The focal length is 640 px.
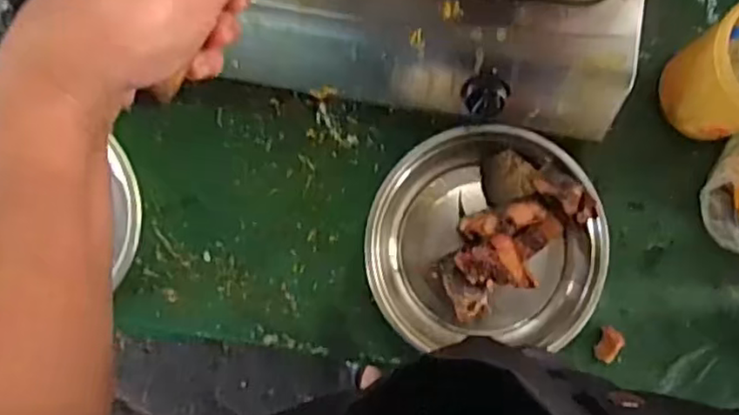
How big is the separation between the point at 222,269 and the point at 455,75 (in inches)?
12.44

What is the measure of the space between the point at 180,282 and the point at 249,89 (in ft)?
0.70

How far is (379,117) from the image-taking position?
709mm

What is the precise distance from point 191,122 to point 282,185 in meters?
0.11

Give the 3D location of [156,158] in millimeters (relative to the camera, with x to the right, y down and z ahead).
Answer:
(-214, -48, 716)

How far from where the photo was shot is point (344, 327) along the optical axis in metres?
0.71

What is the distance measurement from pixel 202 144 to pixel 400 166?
208 mm

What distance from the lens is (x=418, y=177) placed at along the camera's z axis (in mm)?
697

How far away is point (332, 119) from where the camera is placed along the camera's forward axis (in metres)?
0.71

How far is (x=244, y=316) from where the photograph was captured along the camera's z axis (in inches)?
27.78

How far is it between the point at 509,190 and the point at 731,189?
0.26 m

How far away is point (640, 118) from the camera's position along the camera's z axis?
2.372 feet

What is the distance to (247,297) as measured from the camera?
70.7 centimetres

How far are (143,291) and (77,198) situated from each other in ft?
1.45

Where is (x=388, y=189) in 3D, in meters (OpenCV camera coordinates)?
(0.023, -0.018, 0.679)

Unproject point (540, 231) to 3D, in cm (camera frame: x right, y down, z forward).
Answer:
(18.7, 2.7, 68.2)

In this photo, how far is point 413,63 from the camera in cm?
64.4

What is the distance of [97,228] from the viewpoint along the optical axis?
30.2cm
